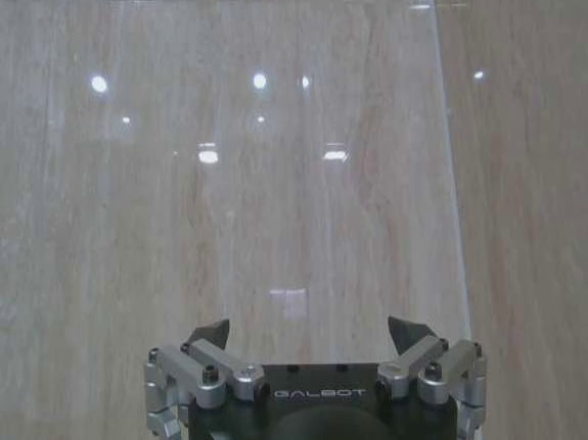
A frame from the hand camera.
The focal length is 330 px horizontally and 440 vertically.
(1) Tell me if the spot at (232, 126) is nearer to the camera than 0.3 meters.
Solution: no
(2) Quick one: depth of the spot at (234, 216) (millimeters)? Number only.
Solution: 395
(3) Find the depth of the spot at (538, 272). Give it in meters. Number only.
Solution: 0.307
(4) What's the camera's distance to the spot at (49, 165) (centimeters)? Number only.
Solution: 39.7
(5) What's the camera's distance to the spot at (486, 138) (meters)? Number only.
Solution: 0.374
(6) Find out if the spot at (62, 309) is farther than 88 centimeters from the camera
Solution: no
